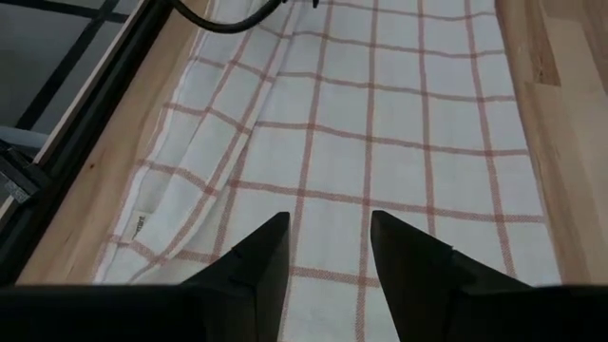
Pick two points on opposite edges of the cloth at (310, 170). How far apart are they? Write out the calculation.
Physical span ≈ 36.4 cm
Edge pixels: (134, 170), (532, 170)
Span in pixels = 532 - 134 = 398 px
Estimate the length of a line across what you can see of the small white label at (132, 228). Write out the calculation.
Physical span ≈ 2.5 cm
Edge pixels: (126, 240), (141, 212)
Span in pixels = sqrt((141 - 126)^2 + (240 - 212)^2) = 32 px
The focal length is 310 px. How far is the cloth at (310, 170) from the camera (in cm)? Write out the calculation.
Distance from the camera = focal length * physical span / span in pixels = 310 * 36.4 / 398 = 28.4 cm
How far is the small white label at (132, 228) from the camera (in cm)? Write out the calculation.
Distance from the camera = focal length * physical span / span in pixels = 310 * 2.5 / 32 = 24.2 cm
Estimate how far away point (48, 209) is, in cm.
25.1
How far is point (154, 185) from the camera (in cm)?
27.1
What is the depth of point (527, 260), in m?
0.246
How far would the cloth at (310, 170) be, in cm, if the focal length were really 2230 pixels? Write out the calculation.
Distance from the camera = focal length * physical span / span in pixels = 2230 * 36.4 / 398 = 203.9 cm
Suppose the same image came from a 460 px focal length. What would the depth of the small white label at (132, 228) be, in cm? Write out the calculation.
Distance from the camera = focal length * physical span / span in pixels = 460 * 2.5 / 32 = 35.9 cm
